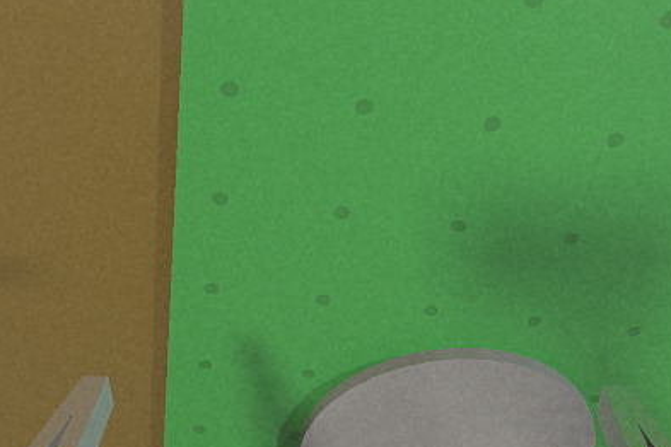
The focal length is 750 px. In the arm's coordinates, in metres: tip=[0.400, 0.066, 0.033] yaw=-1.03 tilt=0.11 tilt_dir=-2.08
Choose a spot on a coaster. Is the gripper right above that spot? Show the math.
Coaster: pixel (446, 444)
Going straight down, the gripper lands at: (341, 194)
Error right in the picture ~ 0.029 m
Error up in the picture ~ -0.087 m
Picture right, in the arm's axes = (cos(yaw), sin(yaw)) = (cos(-1.03), sin(-1.03)) = (0.515, -0.857)
Picture up, in the arm's axes = (-sin(yaw), cos(yaw)) = (0.857, 0.515)
Move = error right * picture right + error up * picture up = 0.029 * (0.515, -0.857) + (-0.087) * (0.857, 0.515) = (-0.060, -0.070) m
New position = tip + move = (0.400, 0.066) + (-0.060, -0.070) = (0.340, -0.004) m
Distance to move = sqrt((-0.060)**2 + (-0.070)**2) = 0.092 m
Lined up (within 0.02 m)? 0.092 >= 0.02, so no
